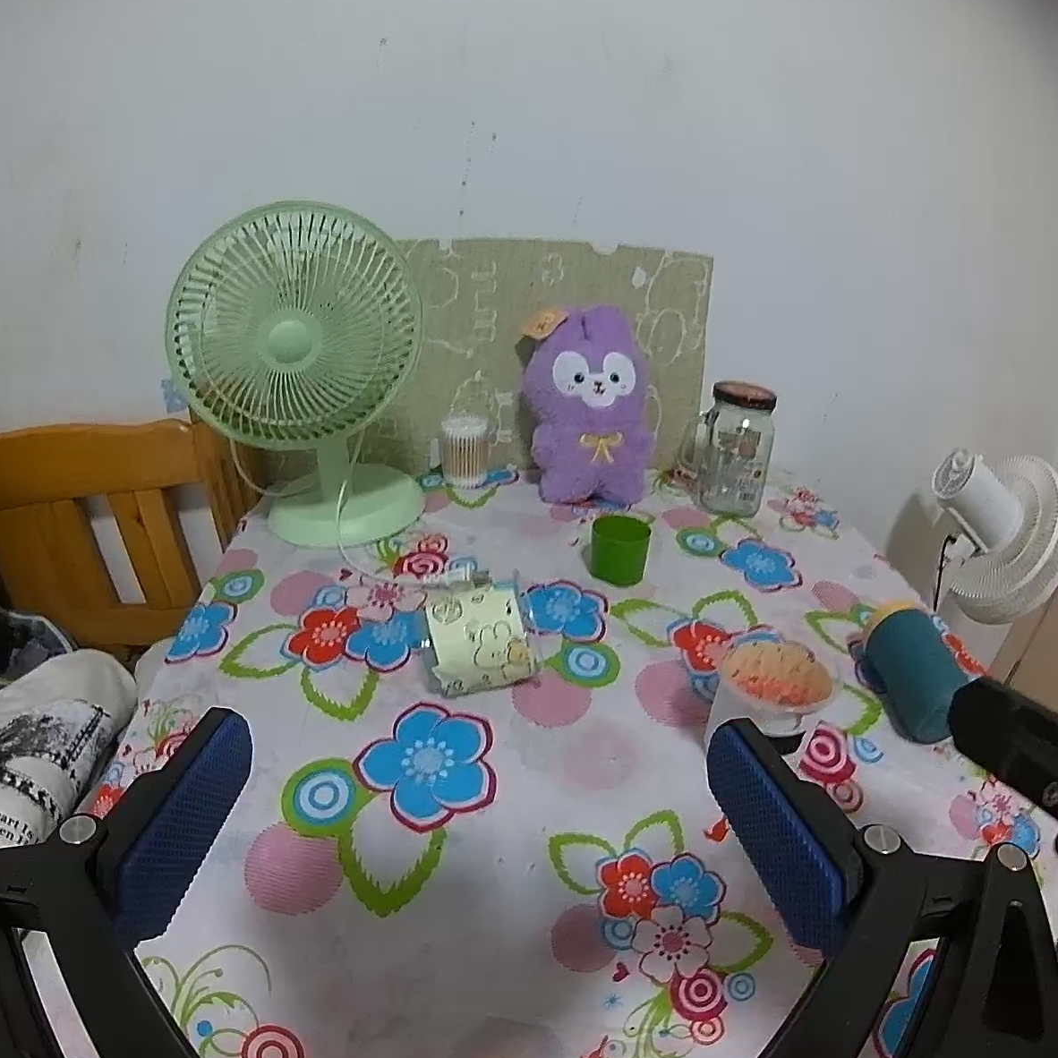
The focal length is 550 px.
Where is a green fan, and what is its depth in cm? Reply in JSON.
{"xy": [294, 317], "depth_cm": 37.8}
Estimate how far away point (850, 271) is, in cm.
55.1
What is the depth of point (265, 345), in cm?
38.3
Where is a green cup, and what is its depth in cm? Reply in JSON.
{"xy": [617, 539], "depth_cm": 48.3}
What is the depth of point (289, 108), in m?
0.44
